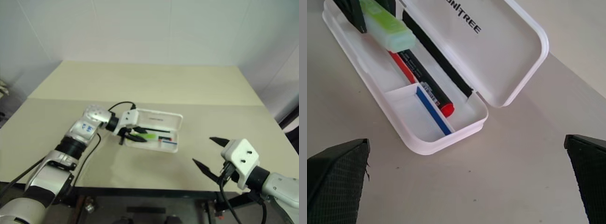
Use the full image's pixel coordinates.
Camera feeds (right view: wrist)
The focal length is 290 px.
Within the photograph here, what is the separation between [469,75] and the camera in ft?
0.987

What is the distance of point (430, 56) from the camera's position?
1.048ft

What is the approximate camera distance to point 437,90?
27.5 cm

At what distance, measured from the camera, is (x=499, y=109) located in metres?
0.310

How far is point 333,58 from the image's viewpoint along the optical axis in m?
0.279

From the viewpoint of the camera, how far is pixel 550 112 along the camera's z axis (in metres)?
0.333

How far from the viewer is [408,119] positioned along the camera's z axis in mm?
264

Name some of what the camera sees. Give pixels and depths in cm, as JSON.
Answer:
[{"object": "red marker", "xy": [423, 85], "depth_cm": 27.6}, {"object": "pencil case", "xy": [427, 143], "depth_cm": 23.8}]

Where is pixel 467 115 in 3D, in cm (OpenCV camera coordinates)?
(1.1, 0.3, 29.0)

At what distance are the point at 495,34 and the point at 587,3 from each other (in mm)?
383

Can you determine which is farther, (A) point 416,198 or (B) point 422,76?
(B) point 422,76

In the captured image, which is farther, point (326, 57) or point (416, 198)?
point (326, 57)

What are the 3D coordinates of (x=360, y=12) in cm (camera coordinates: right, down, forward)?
(-8.2, -8.5, 24.6)

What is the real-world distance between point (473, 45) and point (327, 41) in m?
0.148

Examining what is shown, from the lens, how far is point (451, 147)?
0.262m

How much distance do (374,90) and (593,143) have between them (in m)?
0.208

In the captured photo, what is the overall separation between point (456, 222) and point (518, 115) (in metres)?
0.141
